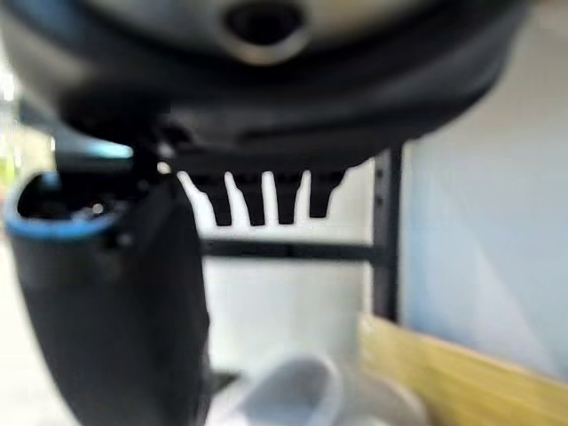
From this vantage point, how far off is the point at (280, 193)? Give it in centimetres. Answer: about 11.0 cm
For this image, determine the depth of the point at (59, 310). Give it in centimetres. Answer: about 6.1 cm
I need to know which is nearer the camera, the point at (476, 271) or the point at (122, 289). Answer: the point at (122, 289)
